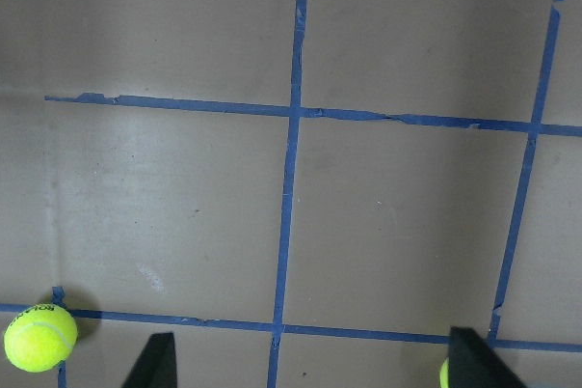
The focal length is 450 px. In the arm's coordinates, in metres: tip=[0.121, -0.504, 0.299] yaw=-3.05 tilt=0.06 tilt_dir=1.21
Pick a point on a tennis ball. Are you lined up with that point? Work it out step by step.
Tennis ball: at (40, 335)
Where the gripper would land: (295, 186)
Offset right in the picture: about -0.257 m
Offset up in the picture: about -0.138 m
Picture right, in the arm's axes = (cos(yaw), sin(yaw)) = (cos(-3.05), sin(-3.05)) = (-0.996, -0.091)
Picture up, in the arm's axes = (-sin(yaw), cos(yaw)) = (0.091, -0.996)
Move = offset right * picture right + offset up * picture up = -0.257 * (-0.996, -0.091) + (-0.138) * (0.091, -0.996) = (0.243, 0.161) m
Goal = tip + move = (0.121, -0.504) + (0.243, 0.161) = (0.364, -0.343) m
Distance to move = sqrt(0.243^2 + 0.161^2) = 0.291 m
Lined up (within 0.02 m)? 0.291 >= 0.02, so no
